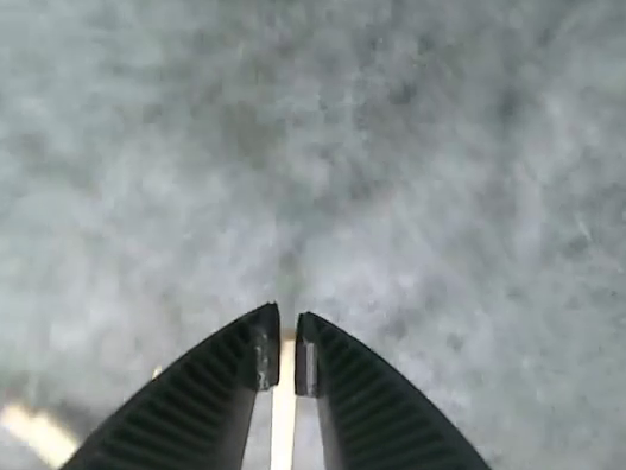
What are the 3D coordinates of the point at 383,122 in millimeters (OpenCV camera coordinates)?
(17, -27, 128)

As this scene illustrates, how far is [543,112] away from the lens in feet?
0.412

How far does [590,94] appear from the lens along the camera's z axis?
0.405ft

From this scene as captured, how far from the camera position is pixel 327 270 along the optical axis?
0.147m

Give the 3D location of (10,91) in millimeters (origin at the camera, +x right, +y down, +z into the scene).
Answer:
(-70, -33, 125)

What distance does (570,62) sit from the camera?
120 mm

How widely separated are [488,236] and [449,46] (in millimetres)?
51

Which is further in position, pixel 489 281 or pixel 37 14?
pixel 489 281

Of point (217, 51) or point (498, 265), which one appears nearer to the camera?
point (217, 51)

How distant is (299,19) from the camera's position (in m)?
0.117

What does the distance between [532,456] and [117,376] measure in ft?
0.455

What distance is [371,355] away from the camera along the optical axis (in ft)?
0.368

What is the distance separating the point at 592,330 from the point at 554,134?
0.208ft

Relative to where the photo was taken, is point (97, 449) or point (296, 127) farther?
point (296, 127)

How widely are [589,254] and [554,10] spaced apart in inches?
2.56

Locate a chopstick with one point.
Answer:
(280, 429)

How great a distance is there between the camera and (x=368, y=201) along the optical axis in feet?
0.452

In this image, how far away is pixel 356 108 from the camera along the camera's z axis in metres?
0.126
